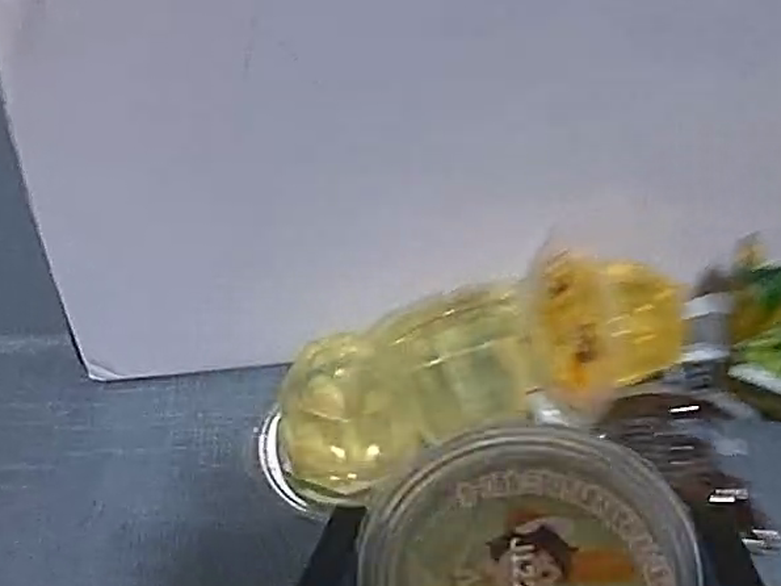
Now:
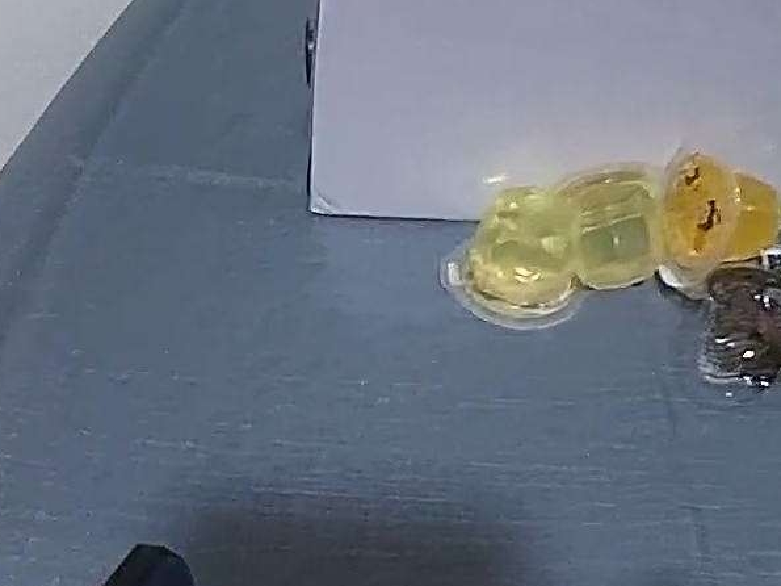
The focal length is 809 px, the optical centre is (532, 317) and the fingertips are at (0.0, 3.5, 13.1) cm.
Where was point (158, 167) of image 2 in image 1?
out of view
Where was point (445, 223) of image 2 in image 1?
[259, 372]
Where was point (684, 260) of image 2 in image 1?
[564, 391]
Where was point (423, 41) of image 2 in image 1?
[159, 166]
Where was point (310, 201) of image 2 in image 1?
[87, 370]
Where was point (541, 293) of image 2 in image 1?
[376, 468]
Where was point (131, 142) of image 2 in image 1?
out of view
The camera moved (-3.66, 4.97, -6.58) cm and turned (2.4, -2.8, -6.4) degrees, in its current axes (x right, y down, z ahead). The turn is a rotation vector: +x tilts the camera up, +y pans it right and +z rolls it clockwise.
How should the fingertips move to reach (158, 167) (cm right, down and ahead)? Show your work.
Same point in image 1: out of view, so can't triangulate
Depth ~ 27.7 cm
Right of the camera ~ -14.1 cm
Down from the camera ~ -5.6 cm
Offset = (right, down, depth) - fingertips = (-14.1, -5.6, 27.7) - (0.0, 3.5, 13.1) = (-14.1, -9.1, 14.6) cm
Between the fingers? no
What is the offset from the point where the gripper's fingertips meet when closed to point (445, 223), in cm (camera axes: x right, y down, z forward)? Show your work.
Same point in image 1: (259, 372)
Lens distortion: small
Corrected for the turn = (259, 372) rotated by (-2.4, 2.8, 6.4) degrees = (295, 377)
Shift in y = 377 - 223 = 154 px
Pixels from centre = 377 - 317 = 60 px
Depth = (focal length * move down - pixels from centre * move ahead) / shift = (809 * 4.97 - 60 * (-6.58)) / 154 = (4020.73 - (-394.8)) / 154 = 4415.53 / 154 = 28.7 cm
Right of the camera = (x - centre x) * depth / focal length = (445 - 532) * 28.7 / 809 = -3.1 cm
Down from the camera = (y - centre y) * depth / focal length = (223 - 317) * 28.7 / 809 = -3.3 cm
Offset = (right, down, depth) - fingertips = (-3.1, -3.3, 28.7) - (0.0, 3.5, 13.1) = (-3.1, -6.8, 15.6) cm
Between the fingers? no
